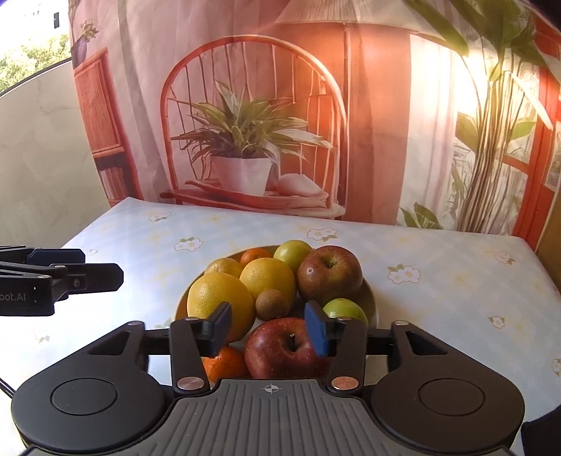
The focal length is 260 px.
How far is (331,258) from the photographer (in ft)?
0.79

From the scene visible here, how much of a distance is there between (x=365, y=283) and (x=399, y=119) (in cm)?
30.9

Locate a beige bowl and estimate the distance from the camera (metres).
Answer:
(370, 298), 0.237 metres

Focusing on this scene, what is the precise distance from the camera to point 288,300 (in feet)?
0.76

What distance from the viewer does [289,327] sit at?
18.1cm

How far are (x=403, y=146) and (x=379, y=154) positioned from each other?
49mm

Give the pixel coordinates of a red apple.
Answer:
[281,349]

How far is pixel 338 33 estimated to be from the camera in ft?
1.02

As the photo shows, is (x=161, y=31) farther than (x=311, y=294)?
Yes

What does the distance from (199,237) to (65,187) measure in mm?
795

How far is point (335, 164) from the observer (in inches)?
18.08

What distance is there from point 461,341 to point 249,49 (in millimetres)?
527

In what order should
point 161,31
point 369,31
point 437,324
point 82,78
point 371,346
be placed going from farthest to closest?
point 82,78 → point 161,31 → point 369,31 → point 437,324 → point 371,346

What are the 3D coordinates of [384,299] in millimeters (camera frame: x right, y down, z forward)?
(128, 60, 267)

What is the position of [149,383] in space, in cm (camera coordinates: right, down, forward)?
(-3.0, 3.4, 5.4)

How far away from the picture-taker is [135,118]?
0.53 metres

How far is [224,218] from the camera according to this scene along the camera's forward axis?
0.45 meters

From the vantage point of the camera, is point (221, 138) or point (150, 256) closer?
point (150, 256)

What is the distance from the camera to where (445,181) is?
40.2cm
